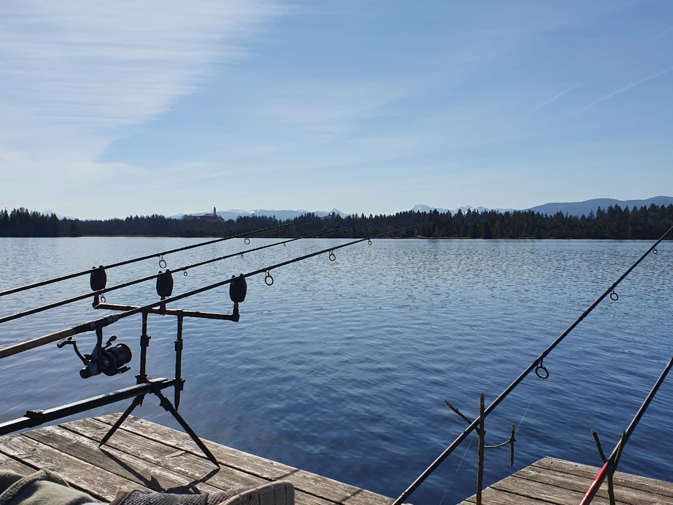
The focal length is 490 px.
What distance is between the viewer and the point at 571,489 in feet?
16.9

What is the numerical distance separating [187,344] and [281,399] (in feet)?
21.8

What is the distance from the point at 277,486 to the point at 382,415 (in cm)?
838

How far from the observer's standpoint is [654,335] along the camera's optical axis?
18.2 m

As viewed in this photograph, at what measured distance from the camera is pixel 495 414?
1041cm

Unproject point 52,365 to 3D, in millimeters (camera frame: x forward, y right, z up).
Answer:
(14164, -8236, -3265)

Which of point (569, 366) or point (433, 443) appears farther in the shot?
point (569, 366)

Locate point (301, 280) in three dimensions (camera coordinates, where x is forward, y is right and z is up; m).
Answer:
(35.53, -2.55, -2.03)

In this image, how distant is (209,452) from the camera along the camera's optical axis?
16.7ft

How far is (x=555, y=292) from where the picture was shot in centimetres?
2905

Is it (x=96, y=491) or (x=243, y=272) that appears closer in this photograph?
(x=96, y=491)

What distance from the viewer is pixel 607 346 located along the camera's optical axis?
1661 cm

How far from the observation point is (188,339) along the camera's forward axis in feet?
56.1

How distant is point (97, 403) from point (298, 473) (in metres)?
2.14

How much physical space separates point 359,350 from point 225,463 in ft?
33.7

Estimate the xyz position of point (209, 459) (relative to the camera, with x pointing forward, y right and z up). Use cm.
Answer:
(517, -134, -219)

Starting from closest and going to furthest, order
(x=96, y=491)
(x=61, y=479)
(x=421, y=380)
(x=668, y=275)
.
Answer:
(x=61, y=479) < (x=96, y=491) < (x=421, y=380) < (x=668, y=275)

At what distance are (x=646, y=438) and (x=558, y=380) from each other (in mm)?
3460

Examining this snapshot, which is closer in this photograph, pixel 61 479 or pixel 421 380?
pixel 61 479

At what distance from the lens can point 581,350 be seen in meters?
16.1

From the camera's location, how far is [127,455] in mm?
5395

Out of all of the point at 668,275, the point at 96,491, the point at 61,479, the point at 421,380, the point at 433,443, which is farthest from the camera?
the point at 668,275

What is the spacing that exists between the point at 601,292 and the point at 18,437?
3005 cm
